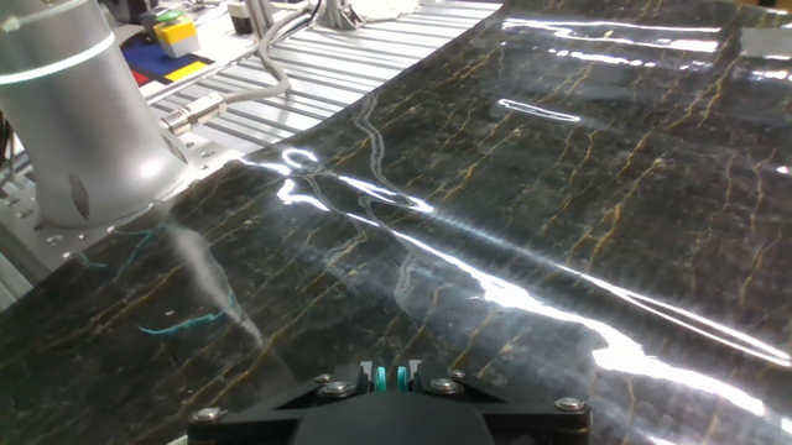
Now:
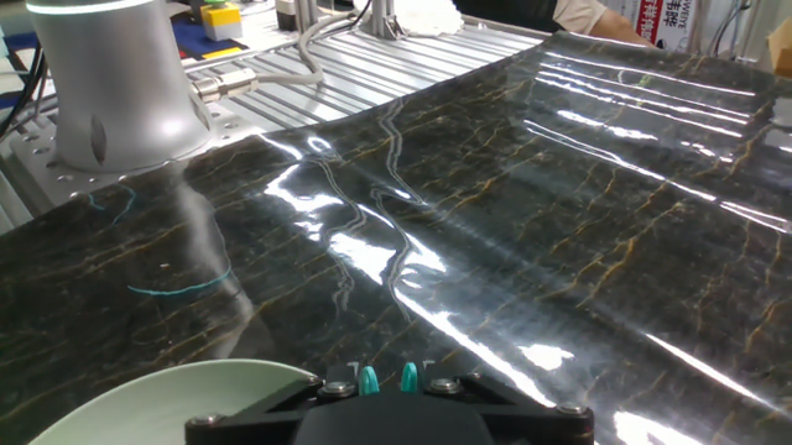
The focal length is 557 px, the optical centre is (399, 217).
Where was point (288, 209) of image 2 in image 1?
[280, 232]
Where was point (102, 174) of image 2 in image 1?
[90, 229]
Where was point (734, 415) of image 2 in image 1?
[737, 371]
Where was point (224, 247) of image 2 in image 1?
[226, 281]
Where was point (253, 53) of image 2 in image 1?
[215, 69]
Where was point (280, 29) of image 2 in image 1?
[237, 33]
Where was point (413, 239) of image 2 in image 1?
[407, 242]
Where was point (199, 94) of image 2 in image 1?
[170, 128]
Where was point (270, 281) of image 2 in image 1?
[275, 311]
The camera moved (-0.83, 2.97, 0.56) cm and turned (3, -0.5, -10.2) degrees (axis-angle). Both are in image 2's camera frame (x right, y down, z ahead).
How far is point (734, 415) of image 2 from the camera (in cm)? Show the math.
In image 1: (737, 371)
Lens distortion: small
Without the rotation = (737, 371) rotated by (-3, 0.5, 10.2) degrees = (714, 463)
Disparity in y = 463 - 415 = 48 px
Pixels from centre = 463 - 217 = 246 px
Depth = (focal length × move down - pixels from centre × move ahead) / disparity = (557 × 2.97 - 246 × 0.56) / 48 = (1654.29 - 137.76) / 48 = 1516.53 / 48 = 31.6 cm
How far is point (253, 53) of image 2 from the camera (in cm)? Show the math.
In image 1: (215, 69)
Lens distortion: small
Without the rotation = (215, 69) rotated by (-3, 0.5, 10.2) degrees = (249, 71)
Disparity in y = 71 - 53 = 18 px
Pixels from centre = 71 - 217 = -146 px
Depth = (focal length × move down - pixels from centre × move ahead) / disparity = (557 × 2.97 - (-146) × 0.56) / 18 = (1654.29 - (-81.76)) / 18 = 1736.05 / 18 = 96.4 cm
